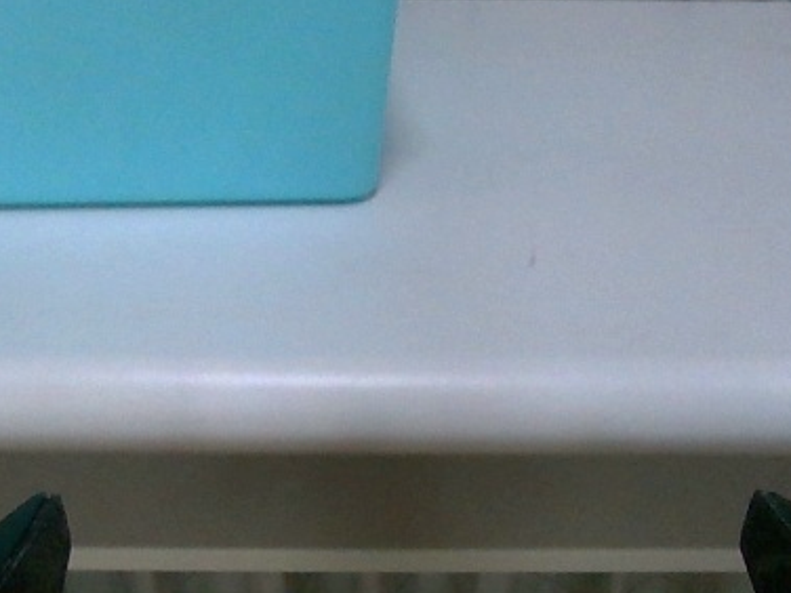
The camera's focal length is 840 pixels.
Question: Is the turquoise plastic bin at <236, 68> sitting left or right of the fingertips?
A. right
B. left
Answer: B.

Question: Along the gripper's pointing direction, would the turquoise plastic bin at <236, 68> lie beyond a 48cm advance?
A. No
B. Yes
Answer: A.

